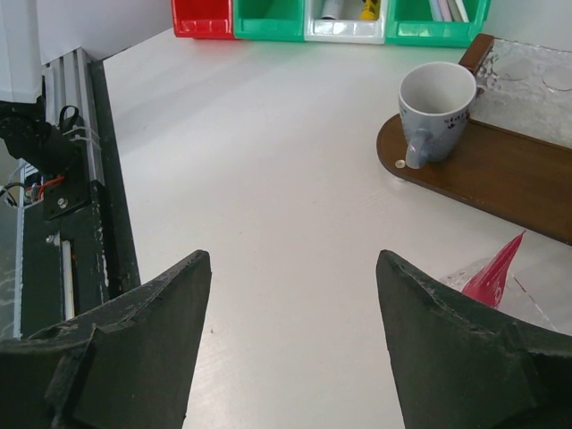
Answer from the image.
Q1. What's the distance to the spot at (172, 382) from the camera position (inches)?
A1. roughly 4.1 inches

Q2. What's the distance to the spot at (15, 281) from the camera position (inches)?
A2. roughly 20.3 inches

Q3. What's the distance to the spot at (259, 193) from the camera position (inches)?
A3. roughly 19.1 inches

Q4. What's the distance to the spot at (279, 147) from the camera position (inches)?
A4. roughly 20.2 inches

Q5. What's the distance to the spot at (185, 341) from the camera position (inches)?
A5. roughly 4.5 inches

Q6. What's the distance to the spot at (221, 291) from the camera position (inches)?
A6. roughly 17.0 inches

